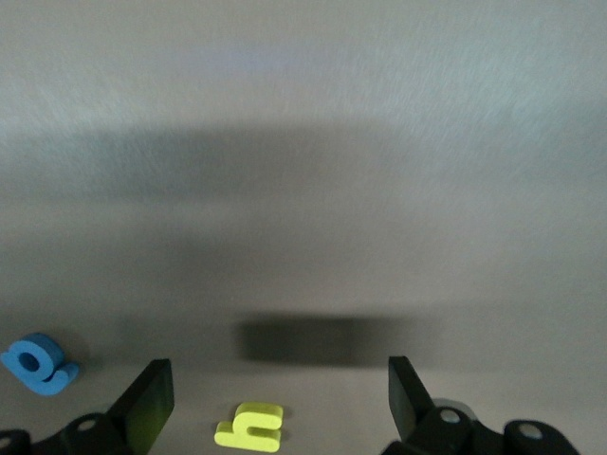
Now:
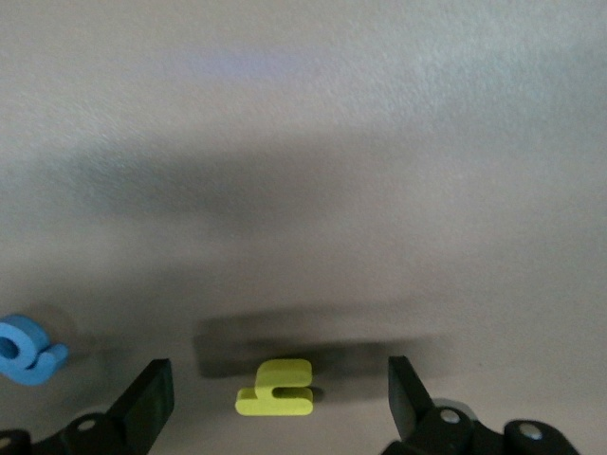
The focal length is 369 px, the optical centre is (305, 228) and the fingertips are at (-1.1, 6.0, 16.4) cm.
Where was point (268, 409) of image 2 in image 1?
[242, 443]
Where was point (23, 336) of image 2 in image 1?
[42, 352]
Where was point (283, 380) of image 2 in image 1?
[257, 421]
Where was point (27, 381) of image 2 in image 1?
[44, 392]
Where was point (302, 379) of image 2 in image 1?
[273, 423]
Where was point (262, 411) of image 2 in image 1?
[236, 444]
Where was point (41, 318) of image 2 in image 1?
[58, 339]
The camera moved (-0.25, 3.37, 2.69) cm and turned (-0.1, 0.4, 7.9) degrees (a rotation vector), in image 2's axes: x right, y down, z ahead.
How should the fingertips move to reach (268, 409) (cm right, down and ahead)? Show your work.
In image 1: (242, 443)
Lens distortion: small
Without the rotation = (242, 443) rotated by (0.1, -0.4, -7.9) degrees = (270, 449)
Disparity in y = 449 - 409 = 40 px
Pixels from centre = 449 - 228 = 221 px
Depth = (focal length * move down - pixels from centre * move ahead) / disparity = (369 * 3.37 - 221 * 2.69) / 40 = (1243.53 - 594.49) / 40 = 649.04 / 40 = 16.2 cm
Right of the camera = (x - centre x) * depth / focal length = (268 - 305) * 16.2 / 369 = -1.6 cm
Down from the camera = (y - centre y) * depth / focal length = (409 - 228) * 16.2 / 369 = 7.9 cm
Offset = (right, down, depth) - fingertips = (-1.6, 7.9, 16.2) - (-1.1, 6.0, 16.4) = (-0.5, 1.9, -0.2) cm
Is that point where the fingertips would close? no
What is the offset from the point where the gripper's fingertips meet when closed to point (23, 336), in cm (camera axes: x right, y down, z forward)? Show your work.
In image 1: (42, 352)
Lens distortion: small
Without the rotation = (42, 352) rotated by (0.1, -0.4, -7.9) degrees = (58, 387)
Disparity in y = 387 - 336 = 51 px
Pixels from centre = 387 - 228 = 159 px
Depth = (focal length * move down - pixels from centre * move ahead) / disparity = (369 * 3.37 - 159 * 2.69) / 51 = (1243.53 - 427.71) / 51 = 815.82 / 51 = 16.0 cm
Right of the camera: about -12.4 cm
Down from the camera: about 4.7 cm
Offset = (right, down, depth) - fingertips = (-12.4, 4.7, 16.0) - (-1.1, 6.0, 16.4) = (-11.3, -1.3, -0.4) cm
Is that point where the fingertips would close? no
